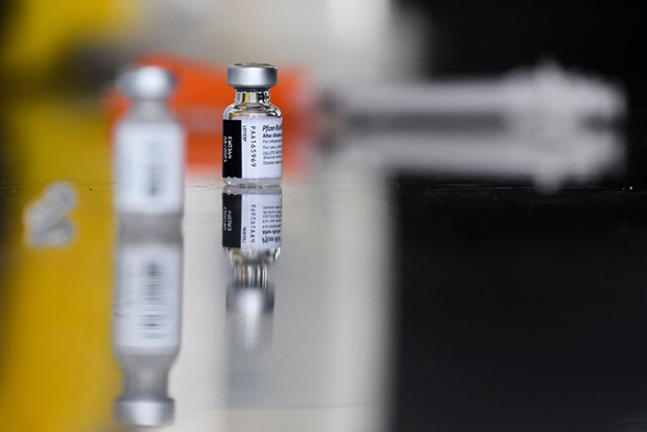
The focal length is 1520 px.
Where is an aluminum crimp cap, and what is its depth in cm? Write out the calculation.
Position in the image: (147, 82)
Opposite edges: (118, 82), (175, 82)
Size in pixels = 175 - 118 = 57 px
Actual size ≈ 1.4 cm
Distance from the camera = focal length * actual size / size in pixels = 1520 * 1.4 / 57 = 37.3 cm
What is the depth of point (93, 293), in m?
0.30
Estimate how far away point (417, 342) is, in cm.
27.1
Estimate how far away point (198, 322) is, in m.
0.28
